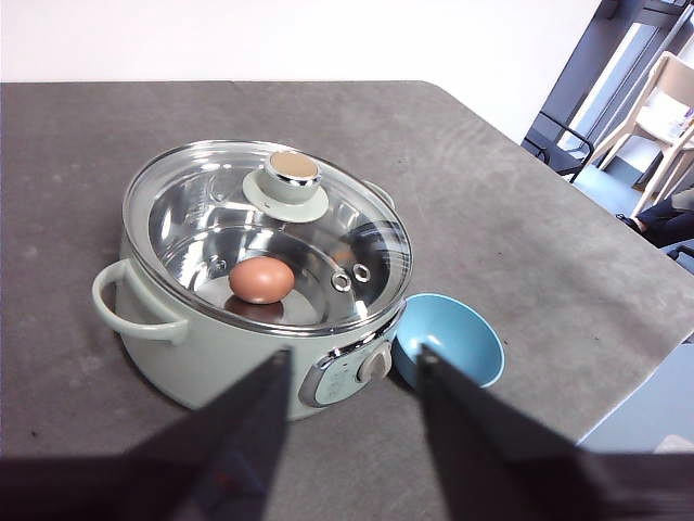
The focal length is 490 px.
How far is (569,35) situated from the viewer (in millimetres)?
1461

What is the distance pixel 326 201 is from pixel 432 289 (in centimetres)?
27.4

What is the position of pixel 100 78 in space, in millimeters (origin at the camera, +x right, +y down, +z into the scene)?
(-392, -281, 762)

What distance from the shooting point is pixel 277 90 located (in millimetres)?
909

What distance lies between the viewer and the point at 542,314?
25.94 inches

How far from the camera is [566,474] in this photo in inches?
2.31

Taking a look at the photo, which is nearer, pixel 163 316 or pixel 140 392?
pixel 163 316

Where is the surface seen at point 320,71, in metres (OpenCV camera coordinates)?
(-0.070, -0.385, 1.002)

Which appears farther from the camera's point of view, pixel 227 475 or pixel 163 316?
pixel 163 316

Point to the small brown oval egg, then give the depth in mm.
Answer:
[261, 278], 459 mm

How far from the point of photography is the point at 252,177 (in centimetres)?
39.4

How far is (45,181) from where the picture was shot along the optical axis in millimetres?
567

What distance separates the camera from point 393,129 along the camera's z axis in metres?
0.94

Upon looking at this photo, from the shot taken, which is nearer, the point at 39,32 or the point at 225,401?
the point at 225,401

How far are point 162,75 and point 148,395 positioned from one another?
0.59m

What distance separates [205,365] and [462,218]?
20.38 inches

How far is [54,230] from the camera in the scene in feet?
1.71

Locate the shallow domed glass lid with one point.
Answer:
[326, 244]

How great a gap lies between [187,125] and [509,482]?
0.75m
